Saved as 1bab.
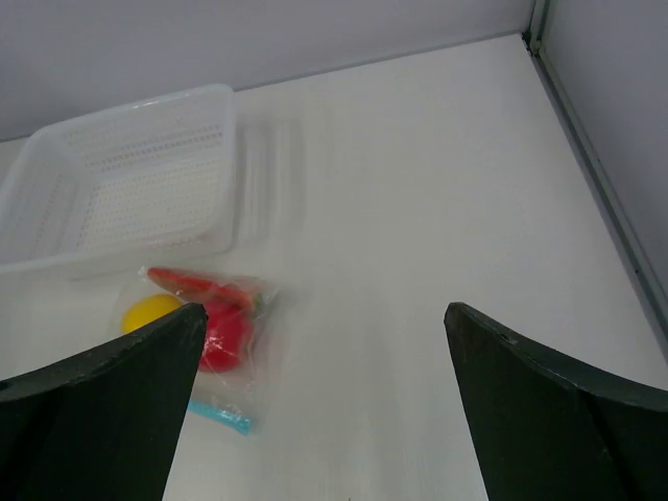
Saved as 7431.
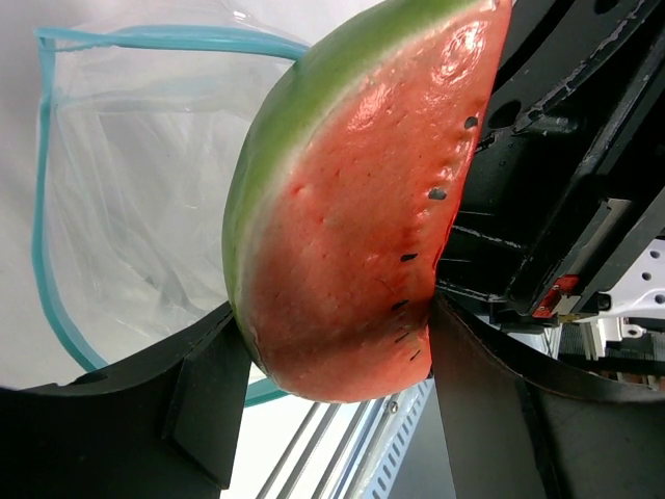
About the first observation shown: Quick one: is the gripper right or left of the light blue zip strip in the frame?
right
